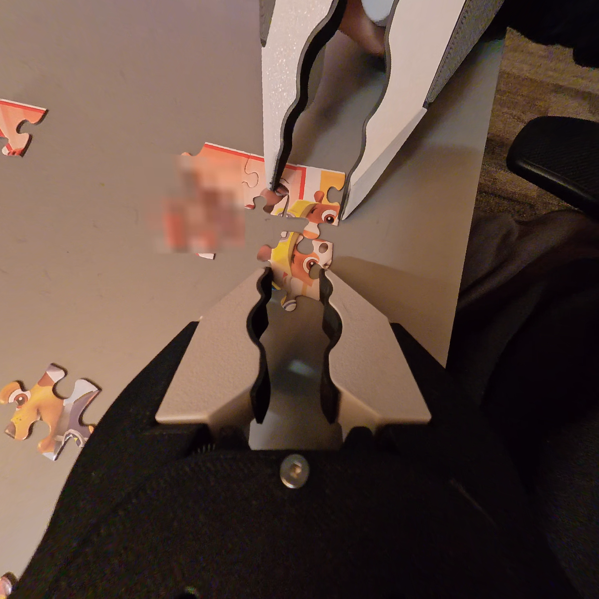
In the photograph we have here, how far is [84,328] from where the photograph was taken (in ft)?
0.472

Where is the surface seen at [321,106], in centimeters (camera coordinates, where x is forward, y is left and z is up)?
(17.9, -1.5, 13.8)

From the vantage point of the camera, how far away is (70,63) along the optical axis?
0.593 feet

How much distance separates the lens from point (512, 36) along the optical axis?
1.154 meters

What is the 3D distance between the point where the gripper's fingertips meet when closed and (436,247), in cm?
8.9

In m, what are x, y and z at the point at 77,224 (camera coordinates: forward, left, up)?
(0.156, 0.138, 0.047)

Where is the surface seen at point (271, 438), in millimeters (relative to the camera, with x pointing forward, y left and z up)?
(135, 15, -75)

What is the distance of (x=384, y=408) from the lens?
0.066m

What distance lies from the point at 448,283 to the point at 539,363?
70 mm

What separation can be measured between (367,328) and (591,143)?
13.21 inches

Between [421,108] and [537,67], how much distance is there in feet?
5.578

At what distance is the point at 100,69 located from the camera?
181 millimetres

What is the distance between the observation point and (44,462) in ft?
0.425

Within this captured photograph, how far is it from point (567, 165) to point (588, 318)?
0.184 m

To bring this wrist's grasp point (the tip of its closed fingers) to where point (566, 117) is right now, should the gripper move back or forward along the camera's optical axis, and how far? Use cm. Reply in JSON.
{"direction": "forward", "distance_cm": 9.7}

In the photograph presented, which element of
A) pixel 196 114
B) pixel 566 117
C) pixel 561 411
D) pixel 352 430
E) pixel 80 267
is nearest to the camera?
pixel 352 430

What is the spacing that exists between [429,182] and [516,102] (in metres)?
1.451

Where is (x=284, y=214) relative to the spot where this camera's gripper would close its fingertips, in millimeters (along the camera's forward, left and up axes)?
(9, 9, 41)

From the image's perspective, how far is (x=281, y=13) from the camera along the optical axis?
0.363 feet

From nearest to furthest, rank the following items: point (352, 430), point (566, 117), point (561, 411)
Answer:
point (352, 430) < point (561, 411) < point (566, 117)

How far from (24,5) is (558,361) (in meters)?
0.443

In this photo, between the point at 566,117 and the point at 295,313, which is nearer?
the point at 295,313

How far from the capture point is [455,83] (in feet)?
0.609

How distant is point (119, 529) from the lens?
43 millimetres

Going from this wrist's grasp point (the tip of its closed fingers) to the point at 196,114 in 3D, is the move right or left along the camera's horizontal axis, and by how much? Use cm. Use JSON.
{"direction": "left", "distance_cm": 7.2}

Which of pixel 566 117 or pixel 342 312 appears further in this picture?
pixel 566 117

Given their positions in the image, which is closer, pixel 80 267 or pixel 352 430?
pixel 352 430
